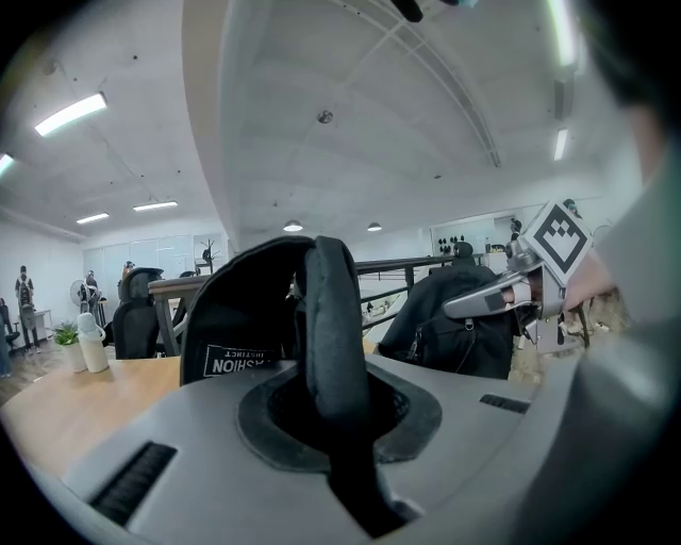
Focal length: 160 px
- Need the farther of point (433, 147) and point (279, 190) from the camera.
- point (279, 190)
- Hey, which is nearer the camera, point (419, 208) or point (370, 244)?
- point (419, 208)
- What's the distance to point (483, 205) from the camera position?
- around 4.52 m
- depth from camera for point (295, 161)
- around 3.40 m
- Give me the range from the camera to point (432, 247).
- around 7.02 m
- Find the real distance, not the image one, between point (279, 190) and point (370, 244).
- around 5.47 m
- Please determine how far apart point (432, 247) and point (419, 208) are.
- around 2.13 m
